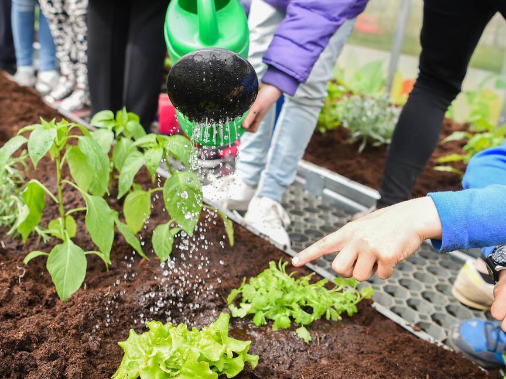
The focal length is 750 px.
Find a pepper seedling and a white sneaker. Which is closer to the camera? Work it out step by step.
Pepper seedling: pixel (82, 181), depth ≈ 170.7 cm
White sneaker: pixel (269, 219), depth ≈ 220.5 cm
Comparison: 170.7 < 220.5
Closer to the camera: pepper seedling
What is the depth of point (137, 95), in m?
2.388
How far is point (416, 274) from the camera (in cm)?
222.4
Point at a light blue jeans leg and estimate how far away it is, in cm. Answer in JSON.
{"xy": [299, 120], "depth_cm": 211.9}
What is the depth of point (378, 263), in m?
1.339
